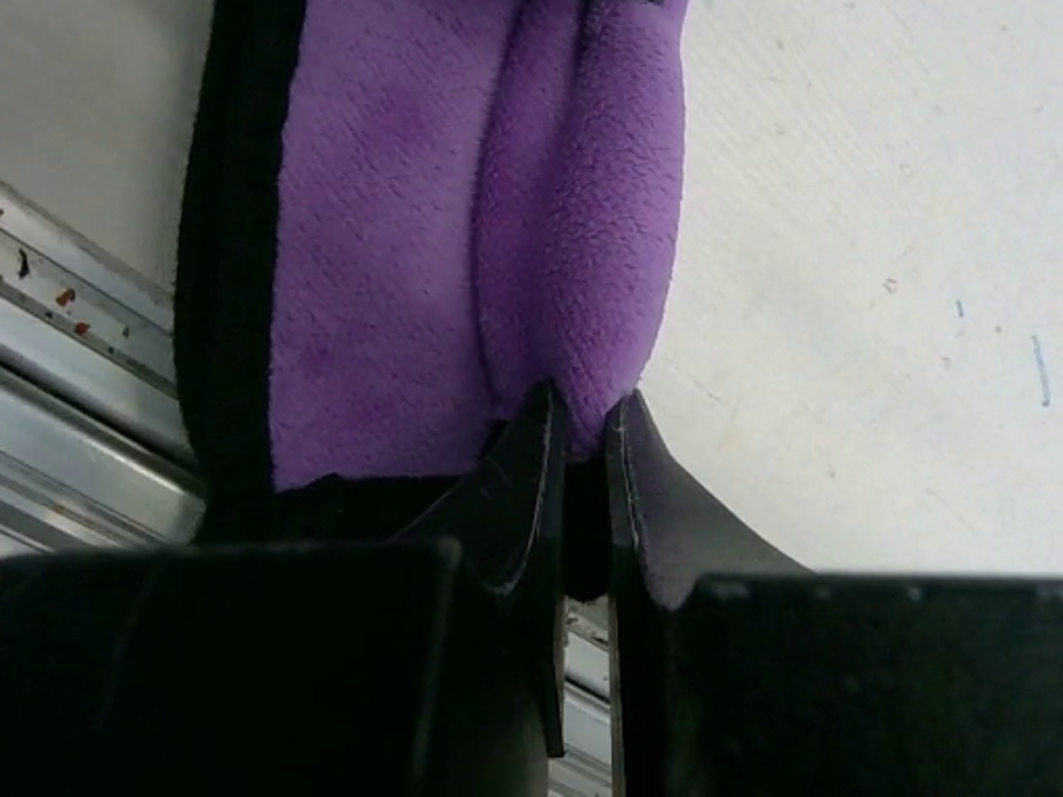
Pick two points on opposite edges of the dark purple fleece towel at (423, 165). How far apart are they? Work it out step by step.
True size ≈ 7.7 cm
Endpoints: (284, 149), (678, 196)
Size in the image = √((678 − 284)² + (196 − 149)²) = 397 px
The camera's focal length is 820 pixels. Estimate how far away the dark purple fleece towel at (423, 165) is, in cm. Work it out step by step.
Distance from the camera = focal length × true size / size in the image = 820 × 7.7 / 397 = 15.9 cm
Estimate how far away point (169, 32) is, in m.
0.149
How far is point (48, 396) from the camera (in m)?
0.137
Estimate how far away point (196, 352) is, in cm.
14.5
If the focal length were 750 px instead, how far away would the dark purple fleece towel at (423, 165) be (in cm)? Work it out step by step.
Distance from the camera = focal length × true size / size in the image = 750 × 7.7 / 397 = 14.5 cm
